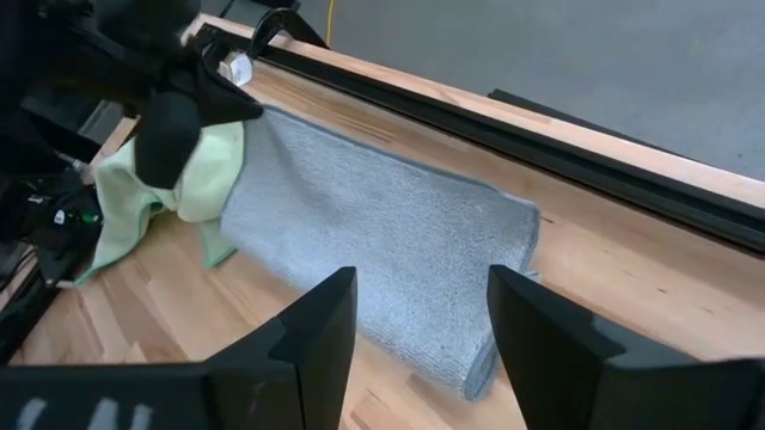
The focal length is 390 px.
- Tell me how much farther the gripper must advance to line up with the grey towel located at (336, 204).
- About 9.6 inches, forward only.
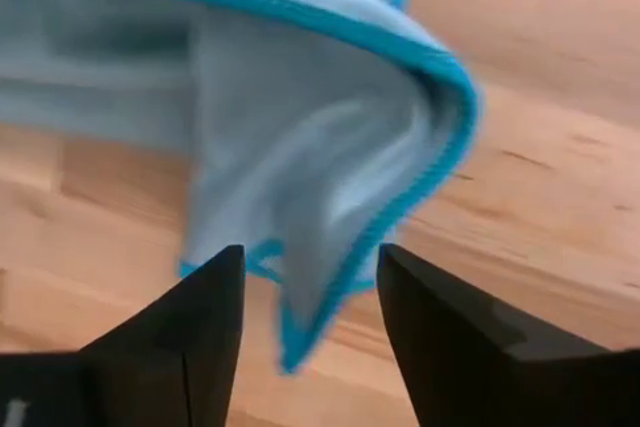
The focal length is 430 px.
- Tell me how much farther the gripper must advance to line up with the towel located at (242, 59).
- About 2.4 inches, forward only.
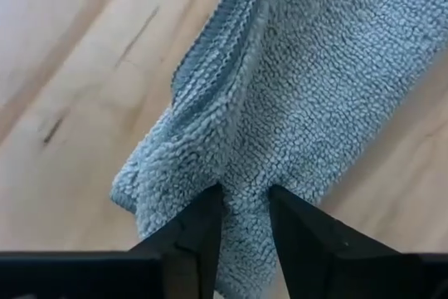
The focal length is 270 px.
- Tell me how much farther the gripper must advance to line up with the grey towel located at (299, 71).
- About 0.5 inches, forward only.
